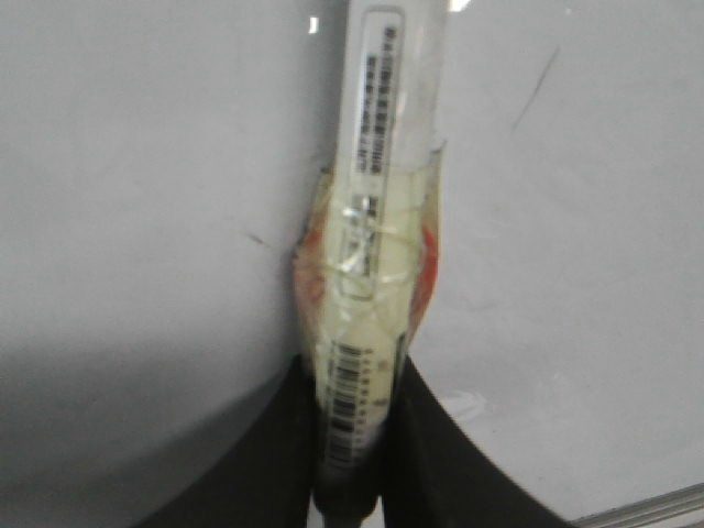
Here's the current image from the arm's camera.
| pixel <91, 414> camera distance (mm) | 107 |
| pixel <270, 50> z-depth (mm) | 89 |
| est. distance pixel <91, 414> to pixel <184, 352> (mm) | 21 |
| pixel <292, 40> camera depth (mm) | 90 |
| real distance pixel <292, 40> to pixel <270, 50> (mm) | 4 |
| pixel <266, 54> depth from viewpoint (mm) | 89 |
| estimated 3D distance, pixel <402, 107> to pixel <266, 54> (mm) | 26 |
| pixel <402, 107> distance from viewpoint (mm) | 78 |
